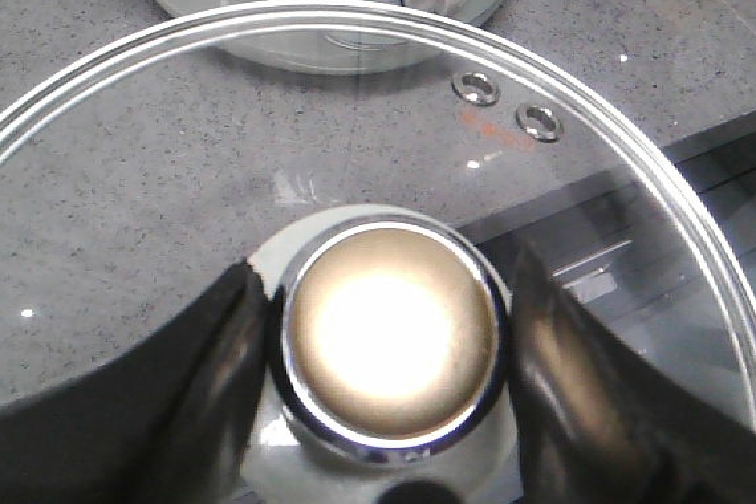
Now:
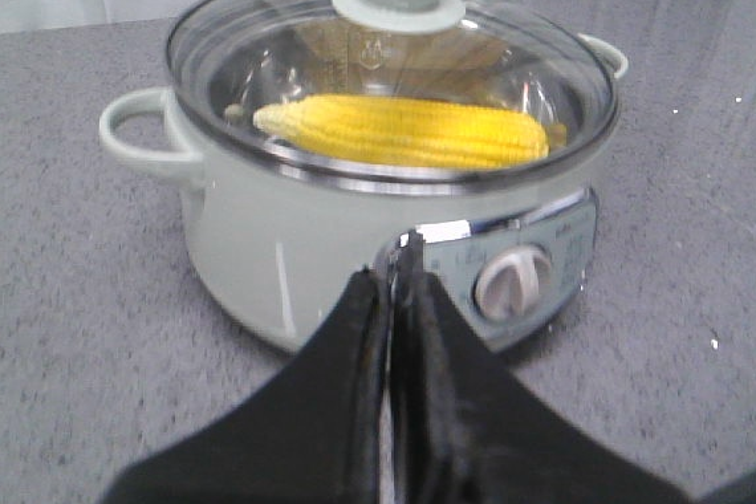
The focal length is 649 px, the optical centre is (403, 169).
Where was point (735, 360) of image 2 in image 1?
[638, 71]
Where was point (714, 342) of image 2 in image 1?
[622, 57]
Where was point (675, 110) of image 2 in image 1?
out of view
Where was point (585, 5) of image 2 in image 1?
out of view
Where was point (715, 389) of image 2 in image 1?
[614, 94]
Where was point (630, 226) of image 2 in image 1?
out of view
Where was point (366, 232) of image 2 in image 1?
out of view
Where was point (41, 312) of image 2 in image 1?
out of view
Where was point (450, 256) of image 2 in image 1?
out of view
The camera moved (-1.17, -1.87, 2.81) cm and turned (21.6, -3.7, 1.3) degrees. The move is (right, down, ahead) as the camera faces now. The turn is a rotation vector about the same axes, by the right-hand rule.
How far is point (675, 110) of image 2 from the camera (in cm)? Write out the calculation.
Same point in image 1: out of view, so can't triangulate
Depth ≈ 61.0 cm
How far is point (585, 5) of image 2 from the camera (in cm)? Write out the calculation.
Same point in image 1: out of view, so can't triangulate
Depth ≈ 82.3 cm
